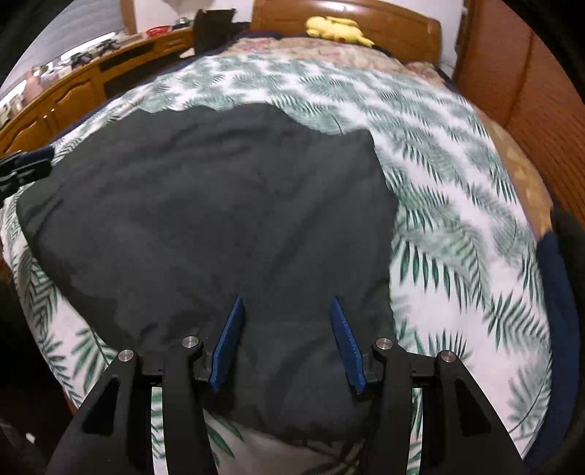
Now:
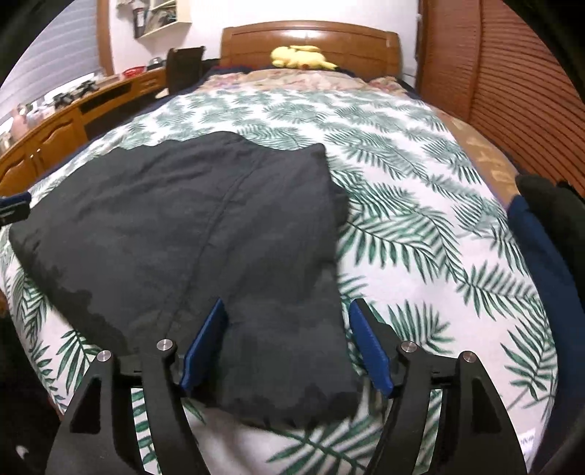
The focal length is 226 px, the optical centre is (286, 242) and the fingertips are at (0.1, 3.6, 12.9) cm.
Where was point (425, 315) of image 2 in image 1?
[455, 343]
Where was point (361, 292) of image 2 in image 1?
[406, 315]
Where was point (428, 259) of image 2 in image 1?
[465, 284]
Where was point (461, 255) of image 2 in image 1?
[491, 282]
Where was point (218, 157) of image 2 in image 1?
[258, 135]
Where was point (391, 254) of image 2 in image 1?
[433, 273]
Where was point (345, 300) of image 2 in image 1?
[391, 321]
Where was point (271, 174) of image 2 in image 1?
[318, 162]
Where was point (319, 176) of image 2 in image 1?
[370, 170]
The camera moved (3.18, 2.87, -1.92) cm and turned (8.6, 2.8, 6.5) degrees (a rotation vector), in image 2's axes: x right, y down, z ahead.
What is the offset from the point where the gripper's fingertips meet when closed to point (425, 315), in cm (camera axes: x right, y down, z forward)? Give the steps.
Match in image 1: (455, 343)
Lens distortion: too large to triangulate
Estimated depth ≈ 14.1 cm
Right of the camera ≈ 10.5 cm
Down from the camera ≈ 5.5 cm
Offset = (right, down, depth) - fingertips = (10.5, 5.5, 14.1) - (0.1, 3.6, 12.9) = (10.4, 1.9, 1.2) cm
Between the fingers? no
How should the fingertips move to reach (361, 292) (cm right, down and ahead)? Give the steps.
Match in image 1: (406, 315)
Lens distortion: too large to triangulate
Estimated depth ≈ 15.6 cm
Right of the camera ≈ 5.5 cm
Down from the camera ≈ 3.7 cm
Offset = (right, down, depth) - fingertips = (5.5, 3.7, 15.6) - (0.1, 3.6, 12.9) = (5.4, 0.1, 2.7) cm
Between the fingers? no
